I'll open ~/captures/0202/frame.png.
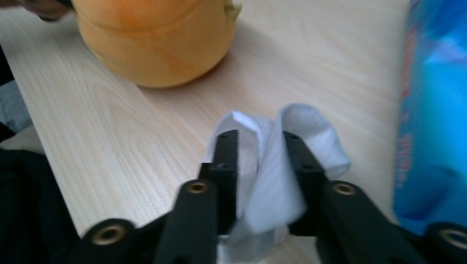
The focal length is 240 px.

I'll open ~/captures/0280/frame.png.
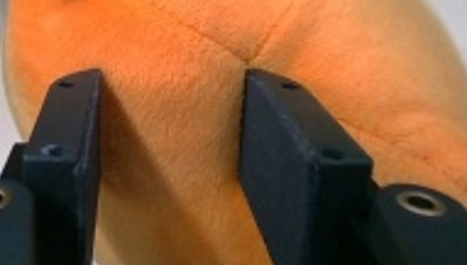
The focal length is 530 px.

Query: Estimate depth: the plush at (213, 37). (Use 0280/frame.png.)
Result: around 9.9 centimeters
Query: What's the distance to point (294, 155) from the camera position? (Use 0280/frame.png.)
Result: around 7.9 centimeters
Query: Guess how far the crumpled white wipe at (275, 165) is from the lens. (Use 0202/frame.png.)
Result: around 7.9 centimeters
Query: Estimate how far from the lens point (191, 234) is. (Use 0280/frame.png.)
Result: around 10.5 centimeters
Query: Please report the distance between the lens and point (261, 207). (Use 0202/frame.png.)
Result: around 7.5 centimeters
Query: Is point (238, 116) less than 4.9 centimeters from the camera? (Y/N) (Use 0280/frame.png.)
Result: N
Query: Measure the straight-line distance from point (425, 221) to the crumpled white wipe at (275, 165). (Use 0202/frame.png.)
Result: around 8.1 centimeters
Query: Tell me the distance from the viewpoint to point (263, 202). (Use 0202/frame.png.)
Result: around 7.5 centimeters
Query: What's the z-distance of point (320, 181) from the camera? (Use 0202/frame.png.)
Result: around 7.3 centimeters
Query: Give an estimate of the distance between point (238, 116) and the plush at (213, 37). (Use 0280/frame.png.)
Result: around 1.5 centimeters
